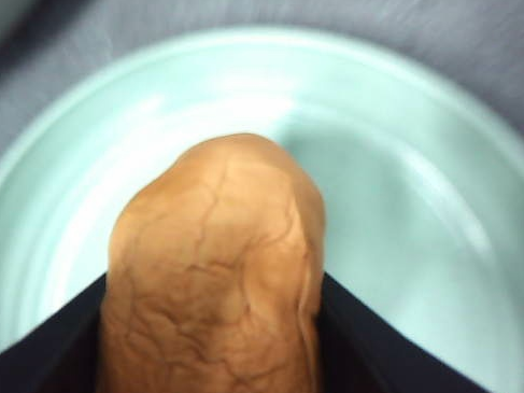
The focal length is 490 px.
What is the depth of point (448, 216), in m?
0.15
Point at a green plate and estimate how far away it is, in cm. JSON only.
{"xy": [432, 186], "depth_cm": 15.5}
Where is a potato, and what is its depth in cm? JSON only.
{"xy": [210, 340], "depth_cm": 9.0}
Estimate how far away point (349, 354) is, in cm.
8.8
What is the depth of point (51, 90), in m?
0.21
